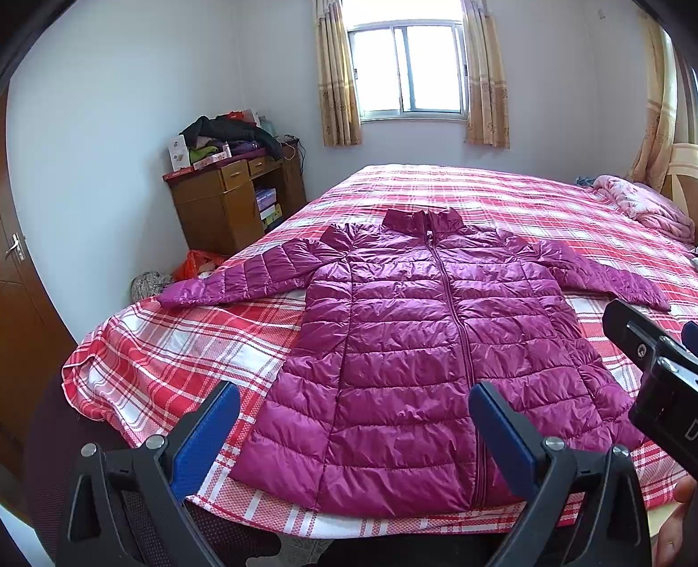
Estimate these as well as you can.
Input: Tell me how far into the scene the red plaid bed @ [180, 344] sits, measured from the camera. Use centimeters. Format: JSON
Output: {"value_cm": 35.5}
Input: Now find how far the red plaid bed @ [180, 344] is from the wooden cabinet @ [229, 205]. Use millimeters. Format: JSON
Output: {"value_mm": 1454}
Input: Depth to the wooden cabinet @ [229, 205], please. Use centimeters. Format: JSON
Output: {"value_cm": 158.5}
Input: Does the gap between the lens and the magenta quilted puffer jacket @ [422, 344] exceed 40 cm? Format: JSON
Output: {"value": false}
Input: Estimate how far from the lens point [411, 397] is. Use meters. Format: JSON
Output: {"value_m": 0.253}
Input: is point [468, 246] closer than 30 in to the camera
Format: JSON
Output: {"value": true}
